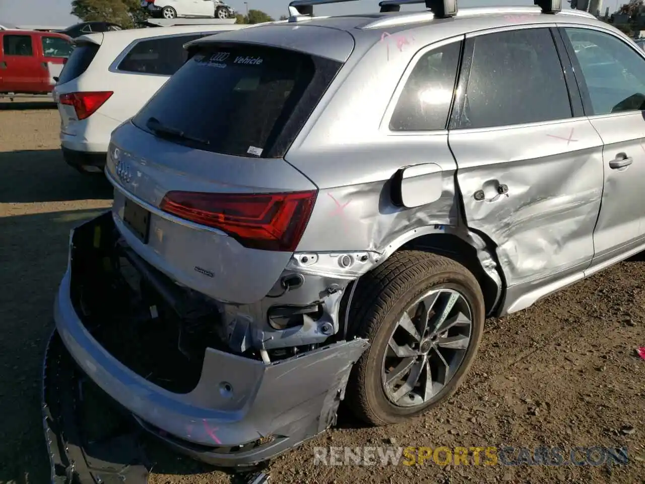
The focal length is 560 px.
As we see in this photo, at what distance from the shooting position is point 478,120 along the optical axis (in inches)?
107

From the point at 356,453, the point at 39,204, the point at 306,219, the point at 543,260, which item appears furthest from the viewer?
the point at 39,204

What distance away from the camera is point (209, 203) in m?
2.15

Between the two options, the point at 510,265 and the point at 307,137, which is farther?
the point at 510,265

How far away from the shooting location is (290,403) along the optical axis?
218 cm

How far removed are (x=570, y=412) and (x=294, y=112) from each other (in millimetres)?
2034

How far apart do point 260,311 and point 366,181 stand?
2.19 ft

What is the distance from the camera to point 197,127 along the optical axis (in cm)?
246

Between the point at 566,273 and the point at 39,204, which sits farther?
the point at 39,204

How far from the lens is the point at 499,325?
367cm

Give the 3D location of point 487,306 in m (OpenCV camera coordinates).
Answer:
(0.90, 0.35, 3.03)

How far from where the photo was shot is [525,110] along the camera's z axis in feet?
9.60

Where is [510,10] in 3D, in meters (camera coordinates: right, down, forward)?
(1.04, -1.27, 3.07)

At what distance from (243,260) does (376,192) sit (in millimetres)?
619

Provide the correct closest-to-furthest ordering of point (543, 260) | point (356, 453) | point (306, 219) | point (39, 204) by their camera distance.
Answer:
point (306, 219), point (356, 453), point (543, 260), point (39, 204)

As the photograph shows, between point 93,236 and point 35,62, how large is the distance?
13901mm

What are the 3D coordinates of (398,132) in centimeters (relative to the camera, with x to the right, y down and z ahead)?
(33, -48, 244)

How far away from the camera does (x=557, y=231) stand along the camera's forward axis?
3.10m

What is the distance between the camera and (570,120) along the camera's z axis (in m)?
3.10

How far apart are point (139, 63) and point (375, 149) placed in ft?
16.6

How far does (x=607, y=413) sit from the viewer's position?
2.82 metres

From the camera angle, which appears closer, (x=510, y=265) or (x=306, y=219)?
(x=306, y=219)

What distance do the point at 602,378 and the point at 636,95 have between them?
1.84 m
